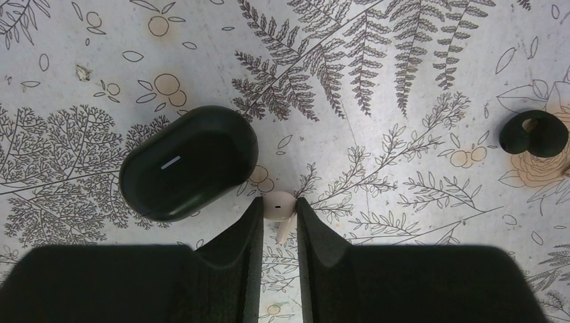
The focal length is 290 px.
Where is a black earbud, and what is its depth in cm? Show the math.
Location: (534, 133)
Endpoints: (532, 154), (537, 109)
Size in pixels = √((537 - 532)² + (154 - 109)²) = 45 px
Physical size ≈ 2.2 cm
Depth = focal length · physical size / size in pixels = 290 · 2.2 / 45 = 14.2 cm
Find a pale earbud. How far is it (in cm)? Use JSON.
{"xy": [278, 206], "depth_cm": 14.7}
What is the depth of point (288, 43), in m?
0.13
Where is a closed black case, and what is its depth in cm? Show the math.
Location: (189, 162)
Endpoints: (127, 204), (250, 125)
Size in pixels = √((250 - 127)² + (204 - 125)²) = 146 px
Physical size ≈ 6.6 cm
Depth = focal length · physical size / size in pixels = 290 · 6.6 / 146 = 13.1 cm
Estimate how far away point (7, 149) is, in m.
0.14
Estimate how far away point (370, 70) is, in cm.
13.2
